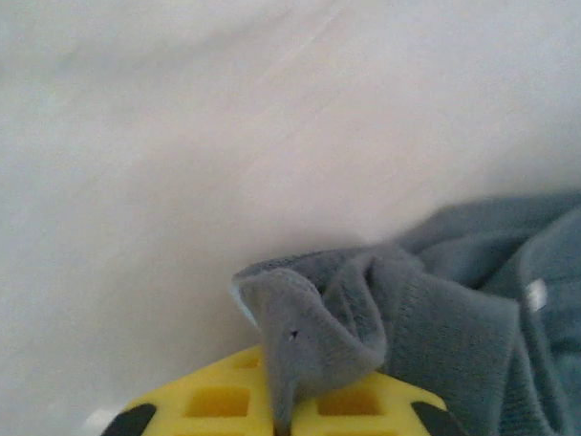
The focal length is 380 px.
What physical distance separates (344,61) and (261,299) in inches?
3.09

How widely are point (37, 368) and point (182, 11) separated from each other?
106 mm

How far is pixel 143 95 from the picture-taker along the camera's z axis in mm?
102

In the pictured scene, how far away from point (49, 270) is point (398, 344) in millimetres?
95

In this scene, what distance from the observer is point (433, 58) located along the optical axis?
12.4 centimetres

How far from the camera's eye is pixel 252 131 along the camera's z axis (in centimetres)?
11.1

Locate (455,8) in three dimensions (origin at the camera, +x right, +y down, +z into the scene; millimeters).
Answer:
(54, -69, 125)

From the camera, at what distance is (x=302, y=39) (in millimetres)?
112

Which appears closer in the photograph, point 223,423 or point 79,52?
point 223,423

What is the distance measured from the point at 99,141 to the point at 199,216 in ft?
0.110

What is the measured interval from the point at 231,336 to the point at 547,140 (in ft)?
0.431

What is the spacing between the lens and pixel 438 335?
97mm

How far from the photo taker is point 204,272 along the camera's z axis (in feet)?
0.360

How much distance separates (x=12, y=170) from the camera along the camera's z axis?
95 millimetres

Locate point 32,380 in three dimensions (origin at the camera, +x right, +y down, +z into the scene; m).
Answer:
(-0.071, 0.045, 0.100)

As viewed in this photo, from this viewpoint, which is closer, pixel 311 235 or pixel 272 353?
pixel 272 353

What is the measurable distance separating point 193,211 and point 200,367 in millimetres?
47

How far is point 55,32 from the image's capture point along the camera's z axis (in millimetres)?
95

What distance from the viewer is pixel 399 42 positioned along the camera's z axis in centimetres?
12.1

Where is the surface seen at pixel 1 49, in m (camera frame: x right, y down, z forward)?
(-0.073, -0.043, 0.092)
